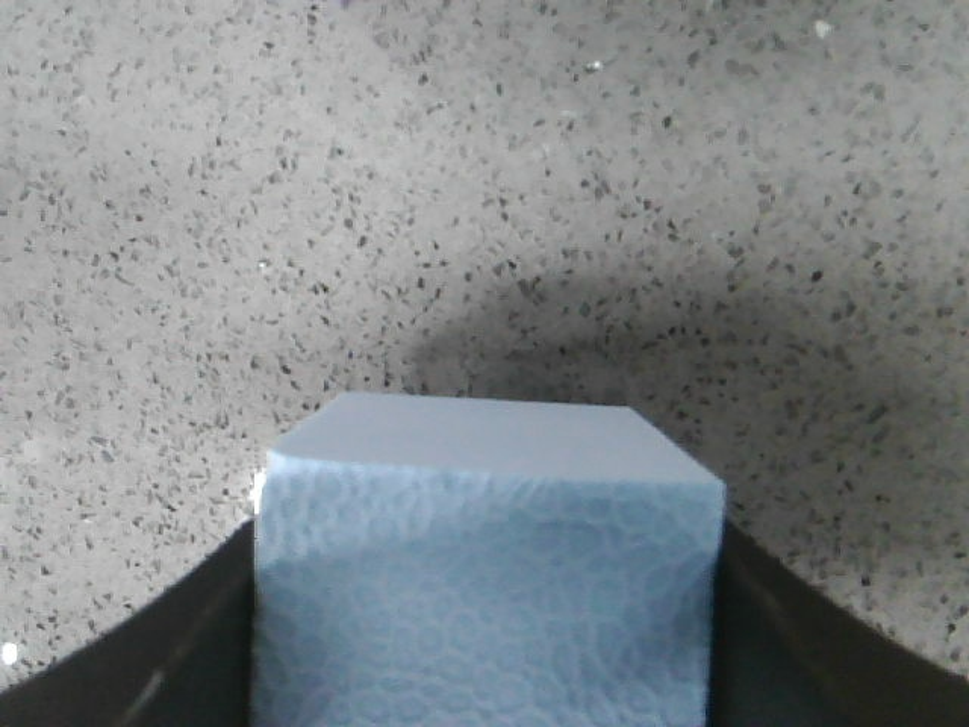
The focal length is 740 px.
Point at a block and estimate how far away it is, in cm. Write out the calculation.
Position in the image: (476, 561)
Edges: (256, 560), (715, 560)
Span in the image = 715 - 256 = 459 px
Real span ≈ 5.7 cm
Depth = focal length * real span / span in the image = 740 * 5.7 / 459 = 9.2 cm
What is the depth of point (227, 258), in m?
0.18
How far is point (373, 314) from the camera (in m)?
0.17
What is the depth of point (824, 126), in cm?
15.9
